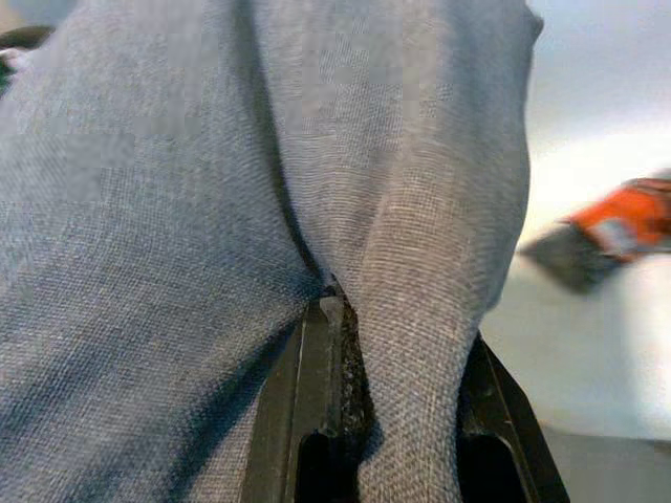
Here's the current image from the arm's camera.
Question: Could you estimate how far the spot at [137, 440] is from the camera?
Answer: It's about 7.7 cm away.

Question: Which is the far one, the spot at [287, 266] or the spot at [108, 427]?
Answer: The spot at [287, 266] is further away.

Question: what is distance of the spot at [224, 247] to the camera
Answer: Approximately 9.9 cm.

Question: which is deeper the spot at [98, 265] or the spot at [80, 65]
Answer: The spot at [80, 65] is further.

Question: Determine the distance from the spot at [98, 265] to the spot at [224, 247].
Answer: Roughly 2.6 cm.

Question: 5 cm: is the spot at [329, 239] farther than that from the camera? Yes or no?
Answer: Yes

Question: The spot at [108, 427] to the spot at [80, 65], how far?
Answer: 9.6 cm

Question: I'm wondering how far the spot at [287, 266] is from the spot at [137, 440].
Answer: About 4.7 cm.

